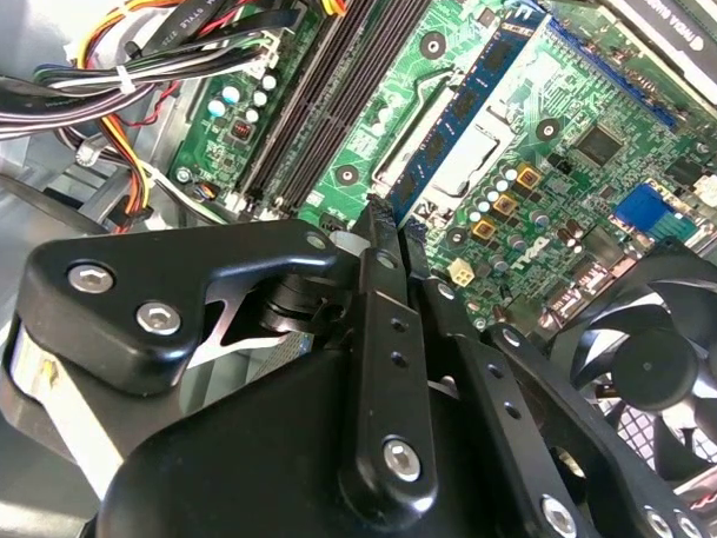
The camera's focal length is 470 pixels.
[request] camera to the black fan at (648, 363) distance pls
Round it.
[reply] about 20cm
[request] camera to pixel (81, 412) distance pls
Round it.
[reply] about 7cm
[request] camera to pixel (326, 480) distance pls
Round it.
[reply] about 6cm
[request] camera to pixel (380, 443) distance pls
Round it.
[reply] about 6cm
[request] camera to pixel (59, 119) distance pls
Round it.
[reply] about 15cm
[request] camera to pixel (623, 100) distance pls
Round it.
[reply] about 23cm
